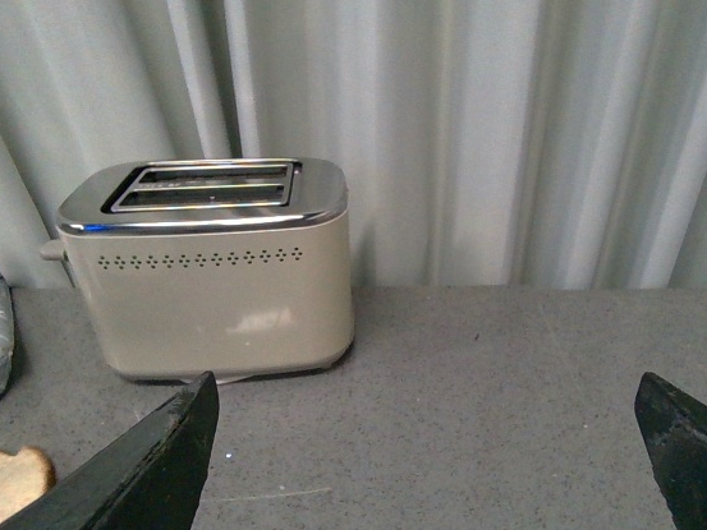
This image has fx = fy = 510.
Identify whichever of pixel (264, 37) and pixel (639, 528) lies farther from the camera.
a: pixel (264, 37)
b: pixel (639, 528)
a
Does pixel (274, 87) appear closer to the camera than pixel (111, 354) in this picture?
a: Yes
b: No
b
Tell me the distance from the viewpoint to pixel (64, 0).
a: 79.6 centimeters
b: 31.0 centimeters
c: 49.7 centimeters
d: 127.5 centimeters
c
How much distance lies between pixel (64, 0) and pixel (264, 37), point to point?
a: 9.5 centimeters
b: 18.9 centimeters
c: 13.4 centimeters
b
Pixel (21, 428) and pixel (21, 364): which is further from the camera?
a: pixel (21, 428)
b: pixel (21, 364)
b
